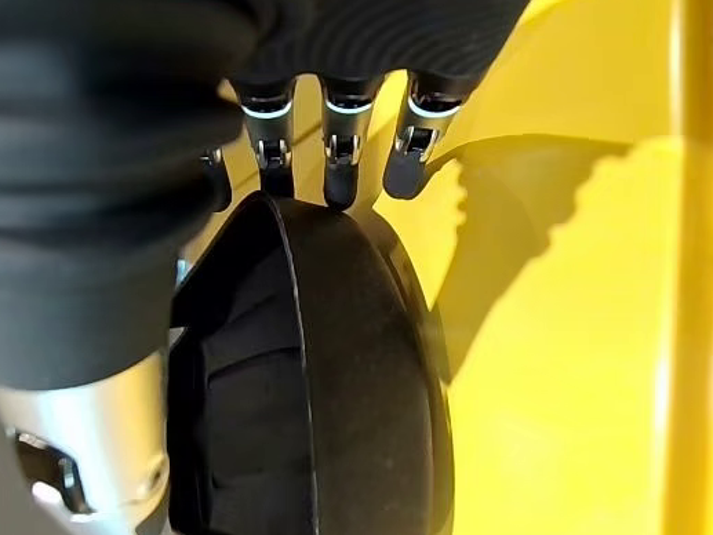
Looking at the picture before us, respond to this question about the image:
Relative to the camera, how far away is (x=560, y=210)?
0.147m

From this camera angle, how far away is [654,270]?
0.129 m

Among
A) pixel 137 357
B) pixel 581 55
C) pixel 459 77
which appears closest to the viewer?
pixel 137 357

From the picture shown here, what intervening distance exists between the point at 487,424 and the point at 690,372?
0.219ft

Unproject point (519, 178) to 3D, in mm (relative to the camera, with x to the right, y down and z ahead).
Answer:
(55, -30, 157)

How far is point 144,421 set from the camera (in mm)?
78

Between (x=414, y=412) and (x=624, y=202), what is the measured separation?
98 mm

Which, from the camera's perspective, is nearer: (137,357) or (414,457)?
(137,357)

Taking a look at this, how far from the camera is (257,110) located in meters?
0.136

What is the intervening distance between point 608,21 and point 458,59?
7.3 cm

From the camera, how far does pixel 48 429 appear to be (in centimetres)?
7.0

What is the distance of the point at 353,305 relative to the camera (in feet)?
0.543

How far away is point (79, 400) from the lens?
67mm

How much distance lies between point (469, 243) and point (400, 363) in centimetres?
5.3

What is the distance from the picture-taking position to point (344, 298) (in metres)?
0.164

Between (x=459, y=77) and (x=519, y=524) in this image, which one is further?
(x=519, y=524)

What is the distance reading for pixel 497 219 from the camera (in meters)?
0.164

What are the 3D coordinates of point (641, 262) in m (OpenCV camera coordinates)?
(0.078, -0.001, 0.131)

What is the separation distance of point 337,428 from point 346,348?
2.7cm

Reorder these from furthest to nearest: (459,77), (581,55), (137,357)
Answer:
(581,55) → (459,77) → (137,357)

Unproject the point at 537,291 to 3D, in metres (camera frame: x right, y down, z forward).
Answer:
(0.059, 0.008, 0.154)

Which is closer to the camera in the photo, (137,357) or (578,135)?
(137,357)

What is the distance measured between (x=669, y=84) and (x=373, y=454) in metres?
0.137
